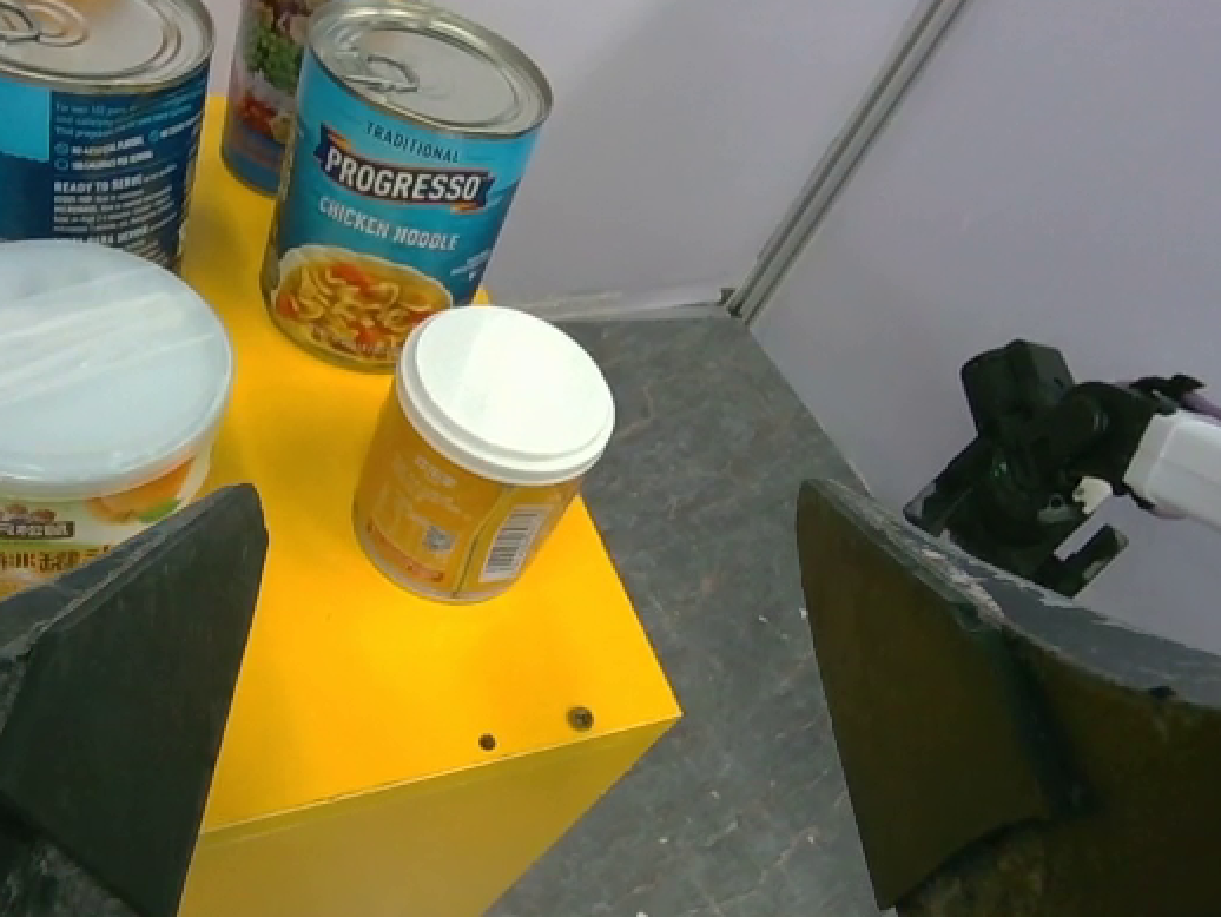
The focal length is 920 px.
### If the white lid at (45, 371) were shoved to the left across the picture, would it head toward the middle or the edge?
the edge

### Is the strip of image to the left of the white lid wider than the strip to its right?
no

